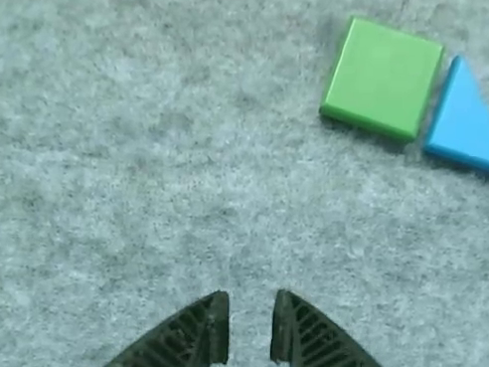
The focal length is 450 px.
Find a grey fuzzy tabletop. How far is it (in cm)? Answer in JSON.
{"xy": [79, 130], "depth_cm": 16.8}
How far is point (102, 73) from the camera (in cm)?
17.0
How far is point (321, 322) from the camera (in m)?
0.113
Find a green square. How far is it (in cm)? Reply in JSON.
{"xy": [383, 78], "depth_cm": 16.0}
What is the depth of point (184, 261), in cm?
16.2
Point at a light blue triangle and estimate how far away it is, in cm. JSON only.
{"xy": [465, 120], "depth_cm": 16.2}
